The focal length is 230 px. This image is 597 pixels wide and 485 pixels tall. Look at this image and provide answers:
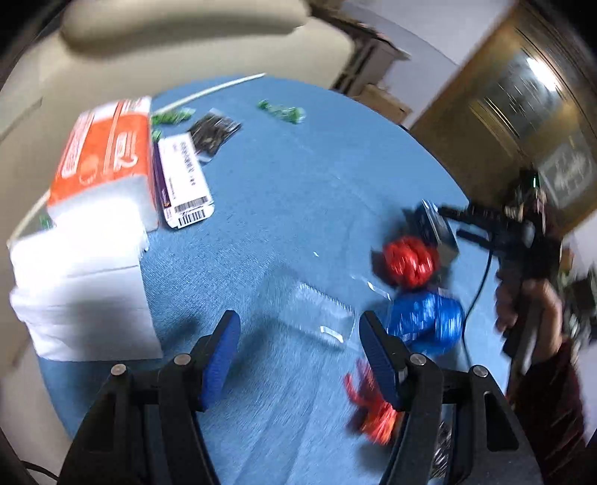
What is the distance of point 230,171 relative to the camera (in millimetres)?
213

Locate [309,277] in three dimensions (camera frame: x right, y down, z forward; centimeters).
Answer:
(1.0, 1.8, 19.2)

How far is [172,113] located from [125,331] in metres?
0.255

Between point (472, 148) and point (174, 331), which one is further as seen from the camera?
point (472, 148)

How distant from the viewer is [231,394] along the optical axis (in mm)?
129

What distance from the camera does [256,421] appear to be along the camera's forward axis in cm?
12.5

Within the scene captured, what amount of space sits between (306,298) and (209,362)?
0.118m

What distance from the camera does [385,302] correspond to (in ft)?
0.693

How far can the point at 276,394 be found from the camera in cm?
13.9

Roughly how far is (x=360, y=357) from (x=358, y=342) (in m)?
0.014

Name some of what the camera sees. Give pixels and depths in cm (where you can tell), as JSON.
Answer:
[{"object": "white barcoded box", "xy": [183, 179], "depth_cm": 16.9}, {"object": "crumpled blue ball", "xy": [425, 320], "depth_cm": 17.3}, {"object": "orange wrapper", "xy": [372, 413], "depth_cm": 15.0}, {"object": "clear plastic tray", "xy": [316, 309]}, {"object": "black wrapper", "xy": [212, 130], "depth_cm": 22.5}, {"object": "red ball", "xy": [410, 261], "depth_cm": 21.7}]

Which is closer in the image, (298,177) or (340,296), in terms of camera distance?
(340,296)

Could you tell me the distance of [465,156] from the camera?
5.703 ft

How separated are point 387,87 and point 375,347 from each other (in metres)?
2.477

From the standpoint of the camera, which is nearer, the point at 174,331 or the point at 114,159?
the point at 114,159

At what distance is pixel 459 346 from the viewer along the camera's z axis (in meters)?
0.226

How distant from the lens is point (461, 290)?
275 millimetres

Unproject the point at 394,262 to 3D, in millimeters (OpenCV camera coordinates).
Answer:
(101, 7, 225)
